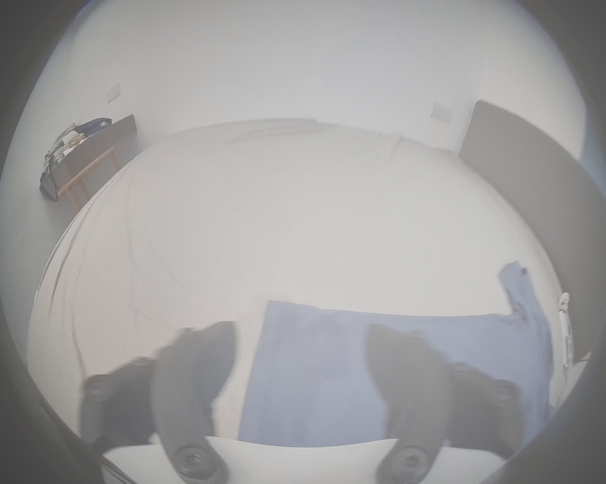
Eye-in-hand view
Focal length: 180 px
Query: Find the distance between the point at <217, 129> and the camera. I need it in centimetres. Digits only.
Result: 72
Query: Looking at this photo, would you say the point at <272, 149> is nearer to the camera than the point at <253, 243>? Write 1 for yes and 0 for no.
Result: 0
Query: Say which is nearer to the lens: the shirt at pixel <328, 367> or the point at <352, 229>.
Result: shirt at pixel <328, 367>
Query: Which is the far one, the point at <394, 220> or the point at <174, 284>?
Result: point at <394, 220>
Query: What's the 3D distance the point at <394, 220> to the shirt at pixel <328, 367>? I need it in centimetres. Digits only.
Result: 28
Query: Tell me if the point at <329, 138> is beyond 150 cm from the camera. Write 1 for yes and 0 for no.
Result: 0
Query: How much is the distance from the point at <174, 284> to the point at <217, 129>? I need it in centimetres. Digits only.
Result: 85
